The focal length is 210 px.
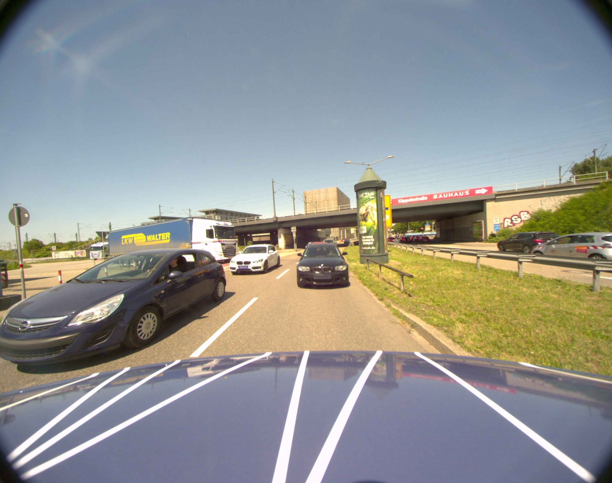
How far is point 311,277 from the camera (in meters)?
6.67

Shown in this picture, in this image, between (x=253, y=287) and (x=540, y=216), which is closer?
(x=253, y=287)

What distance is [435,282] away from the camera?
7.42 meters

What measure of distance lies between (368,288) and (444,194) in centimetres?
3275

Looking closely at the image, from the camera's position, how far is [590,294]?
5186mm

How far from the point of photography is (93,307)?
9.72 ft

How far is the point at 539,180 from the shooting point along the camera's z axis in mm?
27216

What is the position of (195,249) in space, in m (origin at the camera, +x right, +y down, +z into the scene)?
(-9.53, 0.51, 18.34)

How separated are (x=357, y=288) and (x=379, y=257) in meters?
4.48

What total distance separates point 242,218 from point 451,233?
46.9 metres

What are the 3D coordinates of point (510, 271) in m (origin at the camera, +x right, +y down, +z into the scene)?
(9.16, 1.23, 9.70)

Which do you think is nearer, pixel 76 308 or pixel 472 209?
pixel 76 308

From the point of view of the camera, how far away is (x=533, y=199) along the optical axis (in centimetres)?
2785

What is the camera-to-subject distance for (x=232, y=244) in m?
18.4

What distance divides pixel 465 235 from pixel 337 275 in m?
42.0

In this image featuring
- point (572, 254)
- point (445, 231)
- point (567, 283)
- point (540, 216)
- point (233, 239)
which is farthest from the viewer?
point (445, 231)

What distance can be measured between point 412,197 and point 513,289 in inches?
1226

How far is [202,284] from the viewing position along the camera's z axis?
4.95m

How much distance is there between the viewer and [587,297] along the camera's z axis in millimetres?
5146

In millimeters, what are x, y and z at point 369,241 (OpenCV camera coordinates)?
(3285, -142, 11262)

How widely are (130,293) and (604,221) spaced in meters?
35.0

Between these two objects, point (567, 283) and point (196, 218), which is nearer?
point (567, 283)

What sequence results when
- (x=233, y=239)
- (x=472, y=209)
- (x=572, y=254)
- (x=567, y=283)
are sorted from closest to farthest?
(x=567, y=283), (x=572, y=254), (x=233, y=239), (x=472, y=209)
